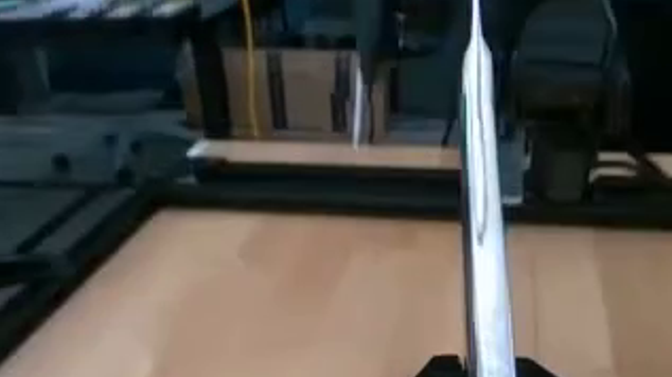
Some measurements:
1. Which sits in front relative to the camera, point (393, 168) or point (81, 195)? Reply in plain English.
point (393, 168)
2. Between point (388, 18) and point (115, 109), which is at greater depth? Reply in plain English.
I think point (115, 109).
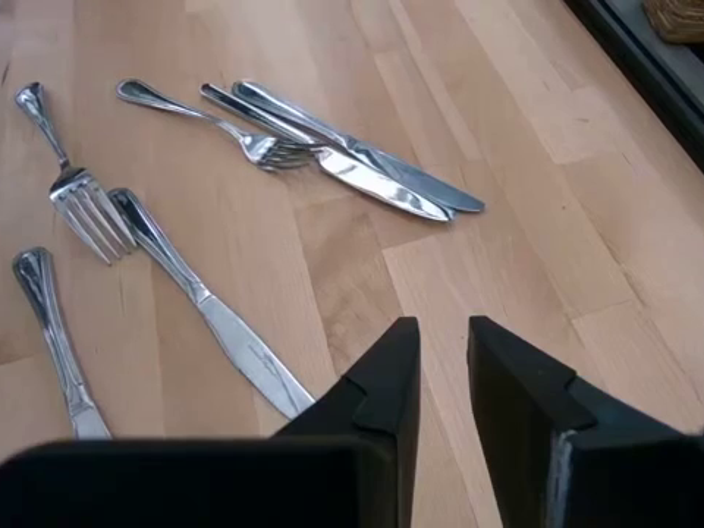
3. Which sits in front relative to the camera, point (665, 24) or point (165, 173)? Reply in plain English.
point (165, 173)
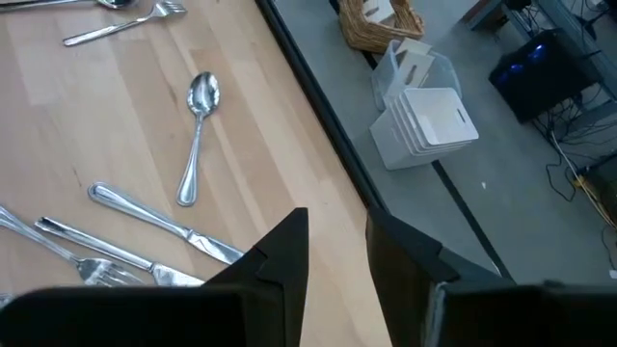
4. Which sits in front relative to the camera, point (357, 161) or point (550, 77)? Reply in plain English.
point (357, 161)
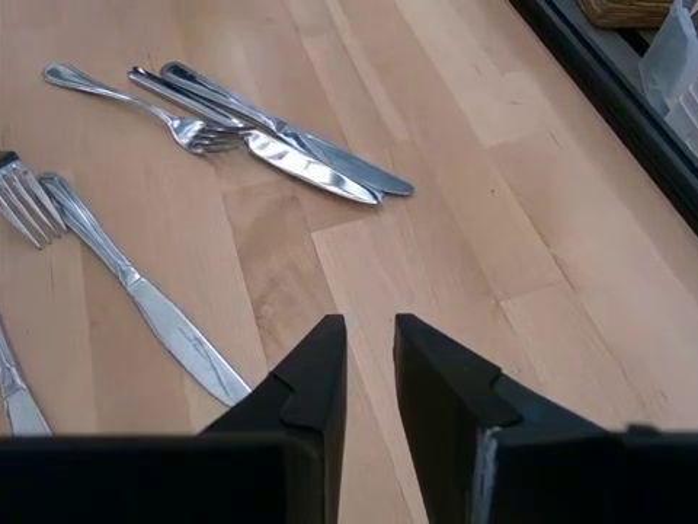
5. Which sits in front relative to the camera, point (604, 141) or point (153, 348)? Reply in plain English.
point (153, 348)
